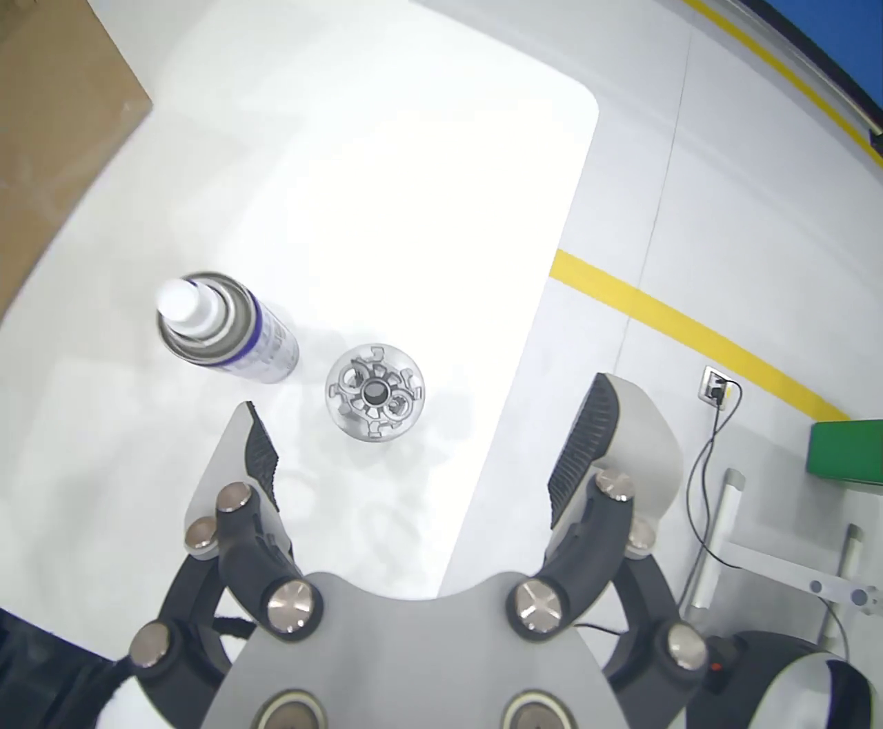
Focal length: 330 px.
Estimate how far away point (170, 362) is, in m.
0.228
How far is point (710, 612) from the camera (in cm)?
92.1
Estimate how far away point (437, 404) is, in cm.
25.0
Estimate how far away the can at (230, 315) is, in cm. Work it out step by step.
Actual size ~ 4.1 cm
Opposite edges: (216, 369), (239, 283)
Size in pixels = sqrt((239 - 216)**2 + (369 - 283)**2) = 89 px
Distance from the camera = focal length * actual size / size in pixels = 330 * 4.1 / 89 = 15.2 cm
